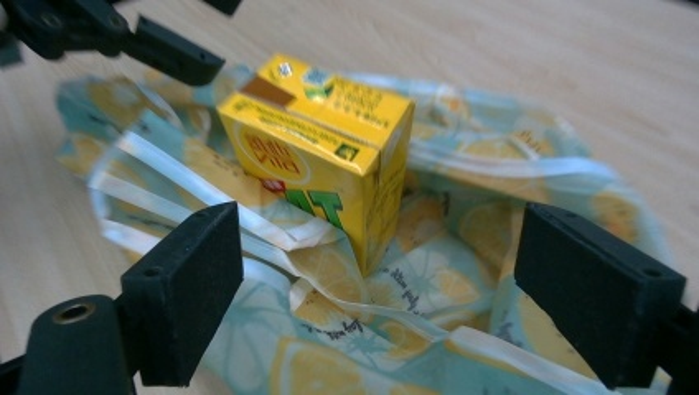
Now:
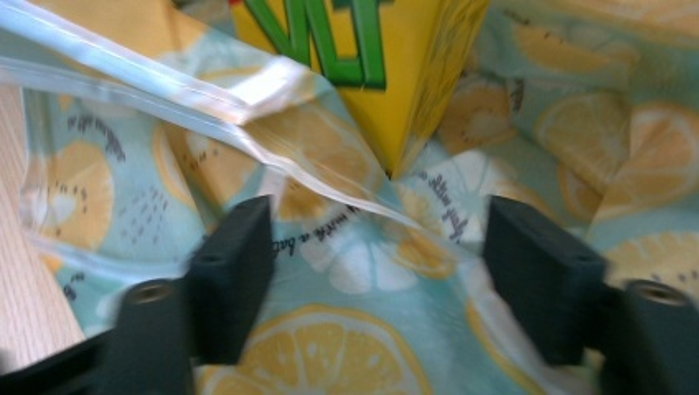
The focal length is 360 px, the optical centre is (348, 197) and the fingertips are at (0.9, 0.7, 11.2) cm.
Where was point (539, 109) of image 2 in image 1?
[459, 214]
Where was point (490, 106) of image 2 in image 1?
[429, 214]
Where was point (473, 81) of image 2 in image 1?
[418, 196]
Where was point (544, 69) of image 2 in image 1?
[461, 187]
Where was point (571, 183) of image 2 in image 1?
[483, 264]
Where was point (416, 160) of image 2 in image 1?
[381, 261]
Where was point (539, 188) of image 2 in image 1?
[464, 269]
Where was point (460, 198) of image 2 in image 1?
[413, 282]
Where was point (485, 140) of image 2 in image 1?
[426, 240]
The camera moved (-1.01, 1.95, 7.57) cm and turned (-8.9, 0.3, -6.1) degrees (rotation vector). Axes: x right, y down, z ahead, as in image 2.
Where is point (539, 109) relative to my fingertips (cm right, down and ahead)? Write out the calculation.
Same point in image 1: (459, 214)
Lens distortion: small
With the camera's turn undone = (459, 214) rotated by (8.9, -0.3, 6.1) degrees = (458, 170)
Shift in x = 458 − 539 = -81 px
Pixels from centre = 458 − 348 = 110 px
Depth = (focal length × move right − pixels from centre × move ahead) ÷ shift = (360 × (-1.01) − 110 × 7.57) ÷ (-81) = (-363.6 − 832.7) ÷ (-81) = -1196.3 ÷ (-81) = 14.8 cm
Right of the camera = (x − centre x) × depth ÷ focal length = (539 − 348) × 14.8 ÷ 360 = 7.9 cm
Down from the camera = (y − centre y) × depth ÷ focal length = (109 − 197) × 14.8 ÷ 360 = -3.6 cm
Offset = (right, down, depth) − fingertips = (7.9, -3.6, 14.8) − (0.9, 0.7, 11.2) = (7.0, -4.3, 3.6) cm
Would closing now pinch that exact spot? no
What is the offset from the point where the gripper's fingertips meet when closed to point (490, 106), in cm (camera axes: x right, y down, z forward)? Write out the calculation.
Same point in image 1: (429, 214)
Lens distortion: small
With the camera's turn undone = (429, 214) rotated by (8.9, -0.3, 6.1) degrees = (428, 166)
Shift in x = 428 − 490 = -62 px
Pixels from centre = 428 − 348 = 80 px
Depth = (focal length × move right − pixels from centre × move ahead) ÷ shift = (360 × (-1.01) − 80 × 7.57) ÷ (-62) = (-363.6 − 605.6) ÷ (-62) = -969.2 ÷ (-62) = 15.6 cm
Right of the camera = (x − centre x) × depth ÷ focal length = (490 − 348) × 15.6 ÷ 360 = 6.2 cm
Down from the camera = (y − centre y) × depth ÷ focal length = (106 − 197) × 15.6 ÷ 360 = -3.9 cm
Offset = (right, down, depth) − fingertips = (6.2, -3.9, 15.6) − (0.9, 0.7, 11.2) = (5.3, -4.6, 4.4) cm
Would closing now pinch that exact spot? no
